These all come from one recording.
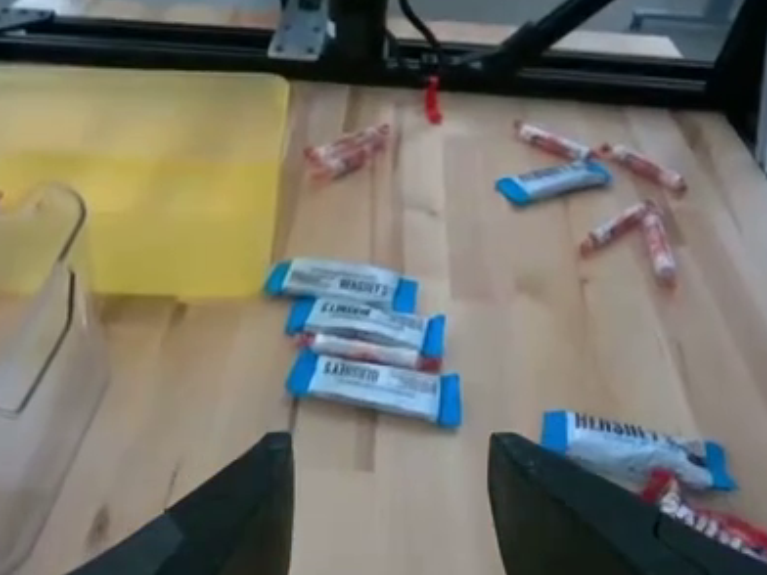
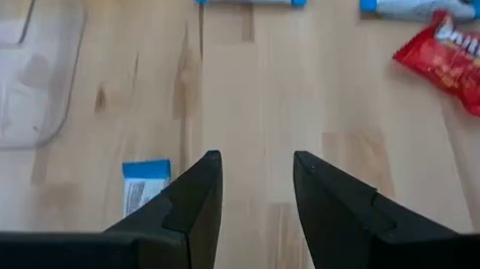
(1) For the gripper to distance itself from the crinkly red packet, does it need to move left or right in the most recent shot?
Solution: left
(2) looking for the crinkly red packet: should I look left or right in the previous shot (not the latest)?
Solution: right
